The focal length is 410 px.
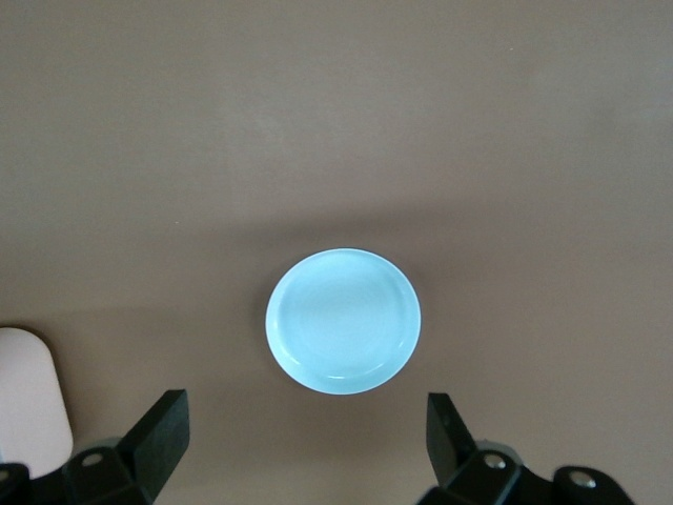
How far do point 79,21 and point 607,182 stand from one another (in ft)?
2.045

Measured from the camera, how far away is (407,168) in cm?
47.4

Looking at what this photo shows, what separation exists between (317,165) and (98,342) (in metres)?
0.342

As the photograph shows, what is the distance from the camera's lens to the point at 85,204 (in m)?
0.461

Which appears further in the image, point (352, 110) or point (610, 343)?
point (610, 343)

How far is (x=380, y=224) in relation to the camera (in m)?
0.485

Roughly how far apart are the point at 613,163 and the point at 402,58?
28.5 centimetres

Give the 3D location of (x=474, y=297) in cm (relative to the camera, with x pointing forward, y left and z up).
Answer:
(51.0, -17.0, -5.4)

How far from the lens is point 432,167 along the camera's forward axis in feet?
1.560

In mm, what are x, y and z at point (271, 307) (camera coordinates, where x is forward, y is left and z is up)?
(481, 79, -63)

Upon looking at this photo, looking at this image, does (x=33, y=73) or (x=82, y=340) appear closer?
(x=33, y=73)

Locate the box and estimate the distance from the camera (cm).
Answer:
[26,400], 42.0 cm

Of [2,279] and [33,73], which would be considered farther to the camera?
[2,279]

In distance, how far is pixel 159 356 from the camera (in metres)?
0.502

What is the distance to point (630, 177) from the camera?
0.491 meters

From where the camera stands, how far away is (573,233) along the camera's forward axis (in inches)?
19.70

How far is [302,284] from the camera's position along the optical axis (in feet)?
1.616

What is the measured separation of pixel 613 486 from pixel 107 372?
546mm
